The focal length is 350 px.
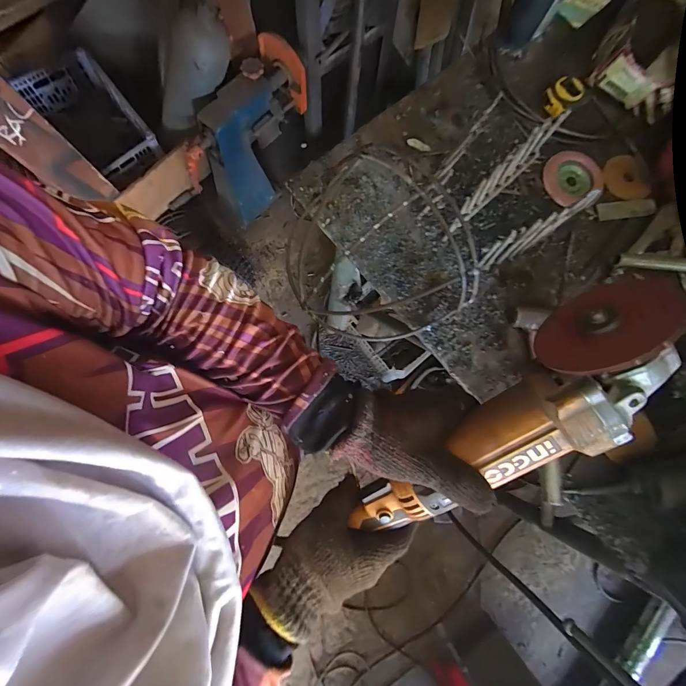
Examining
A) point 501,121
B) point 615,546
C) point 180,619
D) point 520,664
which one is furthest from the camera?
point 520,664

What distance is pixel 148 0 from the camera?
3.667 feet

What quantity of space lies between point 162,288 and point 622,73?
0.670m

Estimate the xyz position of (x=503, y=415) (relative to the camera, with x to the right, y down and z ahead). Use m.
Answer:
(0.132, 0.060, 0.286)

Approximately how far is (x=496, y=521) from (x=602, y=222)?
1.112 meters

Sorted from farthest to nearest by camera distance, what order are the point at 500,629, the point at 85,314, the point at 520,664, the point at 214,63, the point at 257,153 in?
the point at 257,153
the point at 500,629
the point at 520,664
the point at 214,63
the point at 85,314

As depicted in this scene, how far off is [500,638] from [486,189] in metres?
1.409

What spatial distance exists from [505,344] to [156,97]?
1.680m

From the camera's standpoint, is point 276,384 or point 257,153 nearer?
point 276,384

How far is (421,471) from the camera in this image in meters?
0.271

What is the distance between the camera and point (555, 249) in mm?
498

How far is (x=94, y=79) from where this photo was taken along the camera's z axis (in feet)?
4.042

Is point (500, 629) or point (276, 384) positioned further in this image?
point (500, 629)

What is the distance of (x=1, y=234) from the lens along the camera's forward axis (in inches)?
6.63

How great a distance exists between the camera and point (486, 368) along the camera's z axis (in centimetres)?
46.3

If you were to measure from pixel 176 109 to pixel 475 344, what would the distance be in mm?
1270

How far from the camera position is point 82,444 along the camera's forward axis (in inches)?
5.57

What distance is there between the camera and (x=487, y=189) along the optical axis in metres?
0.429

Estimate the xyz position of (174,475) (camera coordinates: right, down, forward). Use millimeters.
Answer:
(-89, 70, 184)

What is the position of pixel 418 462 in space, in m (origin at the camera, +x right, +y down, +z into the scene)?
(0.059, 0.093, 0.272)

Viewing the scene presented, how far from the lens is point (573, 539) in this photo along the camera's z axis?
0.737 meters

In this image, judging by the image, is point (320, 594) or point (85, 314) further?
point (320, 594)

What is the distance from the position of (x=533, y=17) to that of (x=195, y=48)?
0.857m
